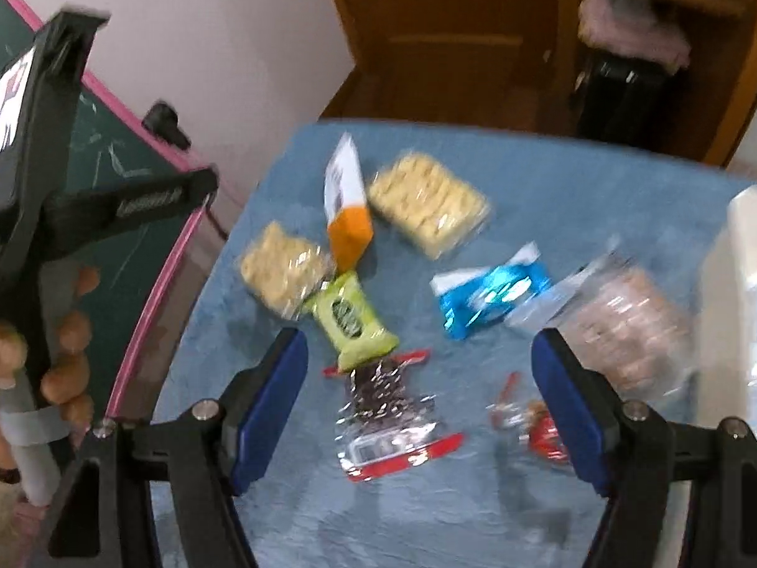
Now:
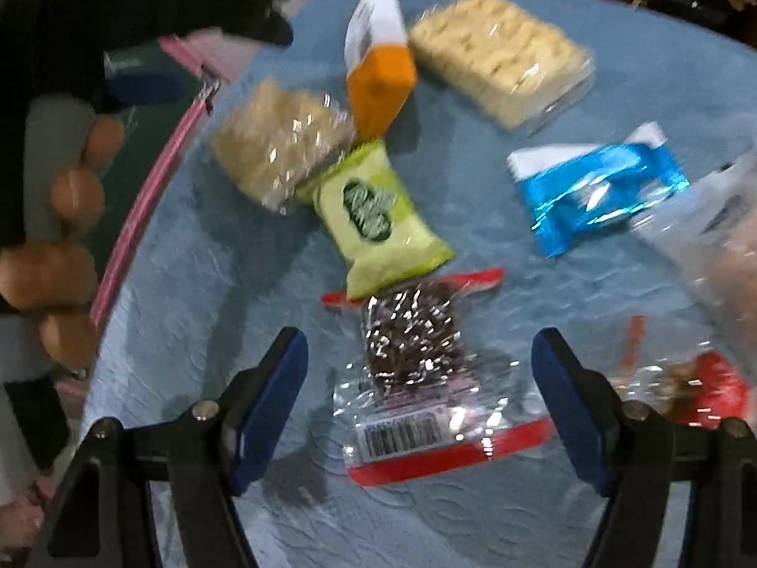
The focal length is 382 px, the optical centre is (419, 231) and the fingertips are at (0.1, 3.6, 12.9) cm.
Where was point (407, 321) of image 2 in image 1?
[374, 381]
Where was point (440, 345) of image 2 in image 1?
[395, 394]
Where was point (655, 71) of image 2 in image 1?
[543, 197]
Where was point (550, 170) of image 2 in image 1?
[456, 288]
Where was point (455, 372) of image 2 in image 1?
[404, 409]
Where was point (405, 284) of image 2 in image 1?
[372, 361]
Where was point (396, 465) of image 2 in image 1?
[374, 467]
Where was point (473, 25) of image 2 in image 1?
[409, 186]
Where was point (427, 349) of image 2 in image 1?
[387, 396]
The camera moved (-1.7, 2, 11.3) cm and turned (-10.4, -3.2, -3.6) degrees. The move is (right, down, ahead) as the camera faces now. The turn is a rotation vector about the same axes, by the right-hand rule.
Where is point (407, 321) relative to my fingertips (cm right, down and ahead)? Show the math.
Same point in image 1: (374, 381)
Lens distortion: too large to triangulate
Depth by eye: about 14.7 cm
Right of the camera = (x - centre x) * depth / focal length = (407 - 419) * 14.7 / 382 = -0.5 cm
Down from the camera = (y - centre y) * depth / focal length = (321 - 231) * 14.7 / 382 = 3.5 cm
From the fingertips = (right, down, depth) - fingertips = (-0.5, 3.5, 14.7) - (0.1, 3.6, 12.9) = (-0.6, -0.1, 1.8) cm
Between the fingers? no
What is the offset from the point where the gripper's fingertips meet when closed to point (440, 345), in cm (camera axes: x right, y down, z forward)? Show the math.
Same point in image 1: (395, 394)
Lens distortion: too large to triangulate
Depth by eye: about 14.5 cm
Right of the camera: about 0.8 cm
Down from the camera: about 4.5 cm
From the fingertips = (right, down, depth) - fingertips = (0.8, 4.5, 14.5) - (0.1, 3.6, 12.9) = (0.7, 0.9, 1.6) cm
Between the fingers? maybe
